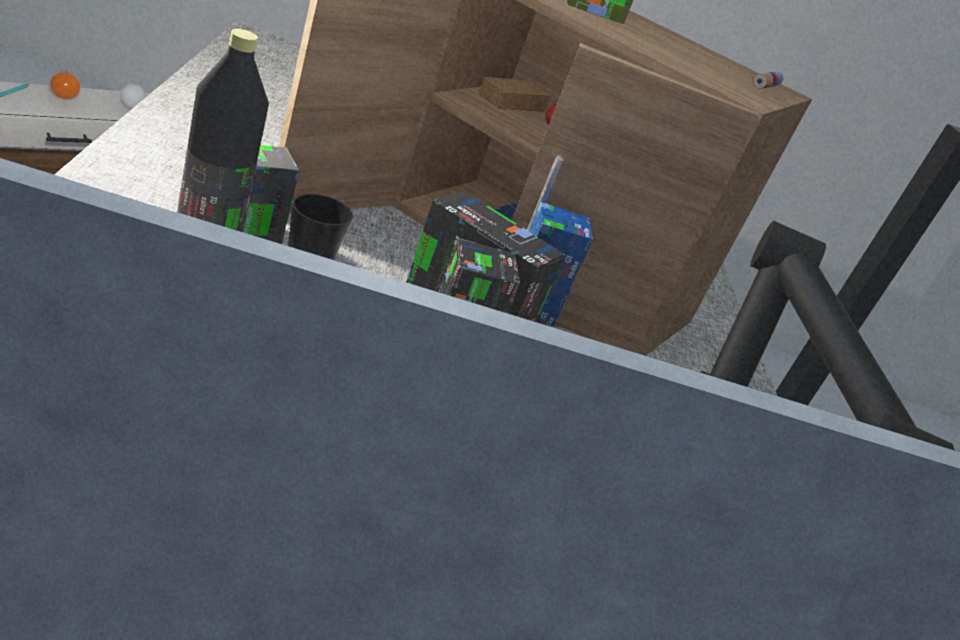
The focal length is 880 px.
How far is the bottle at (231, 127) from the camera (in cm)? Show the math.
True size: about 8.5 cm
Edges: (191, 120), (262, 134)
Size in the image = sqrt((262 - 191)^2 + (134 - 120)^2) = 72 px
Depth = focal length * true size / size in the image = 880 * 8.5 / 72 = 103.9 cm
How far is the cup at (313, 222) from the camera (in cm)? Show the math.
True size: about 7.4 cm
Edges: (291, 216), (345, 232)
Size in the image = sqrt((345 - 291)^2 + (232 - 216)^2) = 56 px
Depth = focal length * true size / size in the image = 880 * 7.4 / 56 = 116.3 cm
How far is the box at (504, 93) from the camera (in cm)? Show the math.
True size: about 12.0 cm
Edges: (479, 91), (549, 97)
Size in the image = sqrt((549 - 479)^2 + (97 - 91)^2) = 70 px
Depth = focal length * true size / size in the image = 880 * 12.0 / 70 = 150.9 cm
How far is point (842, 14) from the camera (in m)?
3.01
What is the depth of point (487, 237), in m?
1.05
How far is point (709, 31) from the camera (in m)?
3.11
